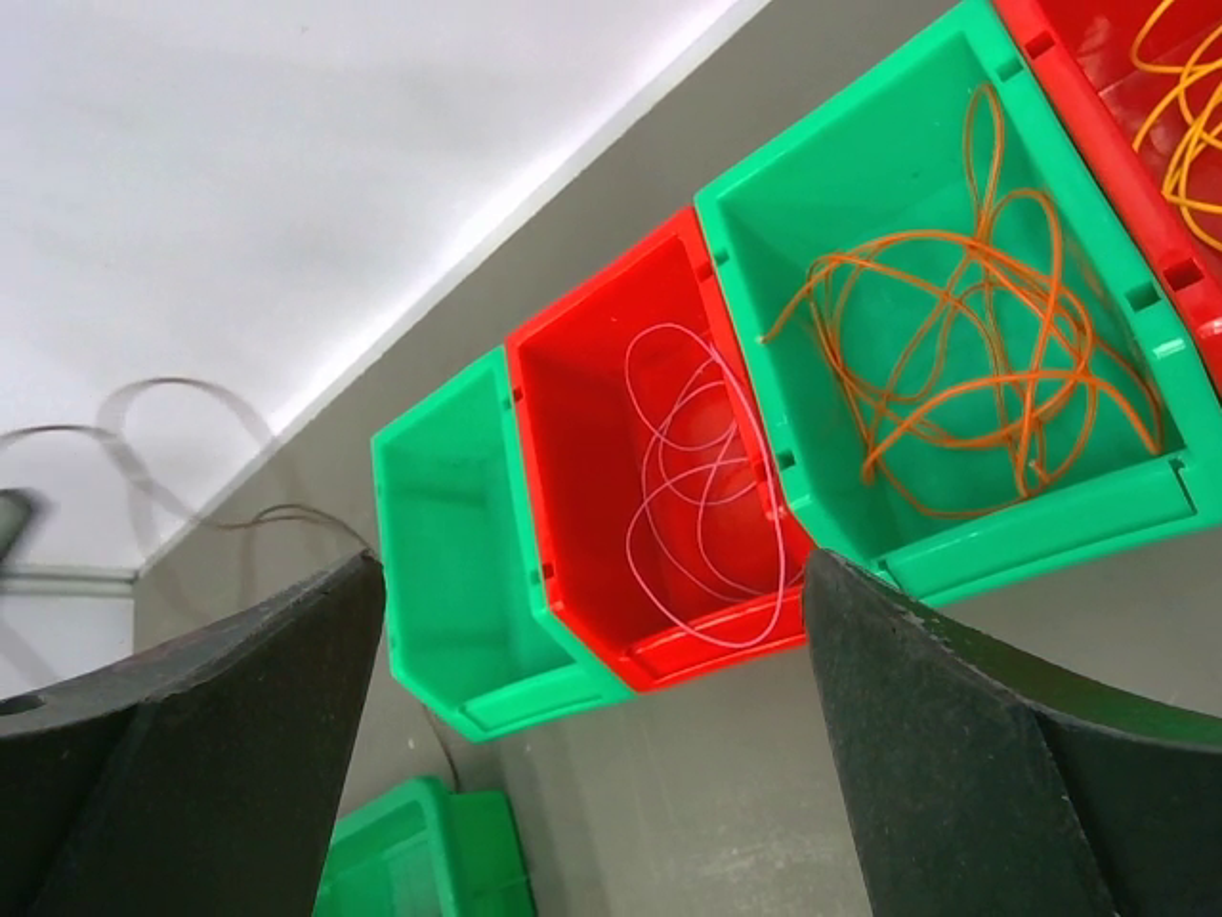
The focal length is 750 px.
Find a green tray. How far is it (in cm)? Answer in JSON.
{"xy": [867, 167], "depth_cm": 30.1}
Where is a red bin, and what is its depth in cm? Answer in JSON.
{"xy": [638, 333], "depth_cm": 37.9}
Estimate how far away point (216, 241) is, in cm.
51.5
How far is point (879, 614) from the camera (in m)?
0.109
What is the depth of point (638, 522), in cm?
38.5
